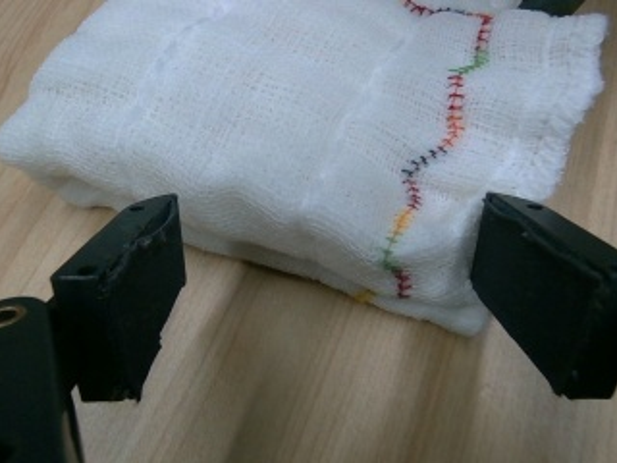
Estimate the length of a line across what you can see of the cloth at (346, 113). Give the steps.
Physical size: about 13.7 cm
Edge pixels: (81, 25), (553, 183)
Size in pixels = sqrt((553 - 81)^2 + (183 - 25)^2) = 498 px
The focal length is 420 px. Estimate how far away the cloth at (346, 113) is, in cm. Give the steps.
Distance from the camera = focal length * physical size / size in pixels = 420 * 13.7 / 498 = 11.6 cm
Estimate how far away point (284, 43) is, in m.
0.113
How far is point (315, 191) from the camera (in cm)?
9.8
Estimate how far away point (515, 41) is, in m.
0.110
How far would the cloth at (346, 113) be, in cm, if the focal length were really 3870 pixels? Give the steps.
Distance from the camera = focal length * physical size / size in pixels = 3870 * 13.7 / 498 = 106.5 cm
